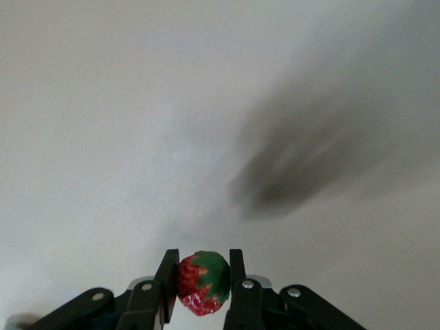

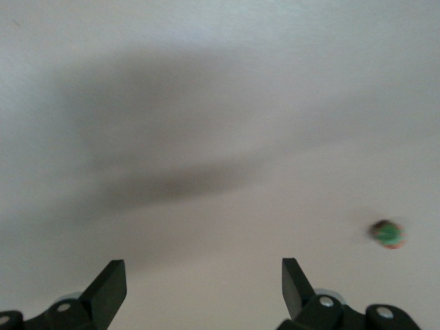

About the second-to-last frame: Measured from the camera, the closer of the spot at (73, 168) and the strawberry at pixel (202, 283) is the strawberry at pixel (202, 283).
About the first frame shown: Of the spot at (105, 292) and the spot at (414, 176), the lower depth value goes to the spot at (105, 292).
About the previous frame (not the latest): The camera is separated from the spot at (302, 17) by 14 cm.
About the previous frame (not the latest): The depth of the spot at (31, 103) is 21 cm.
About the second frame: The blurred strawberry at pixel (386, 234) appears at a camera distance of 32 cm.
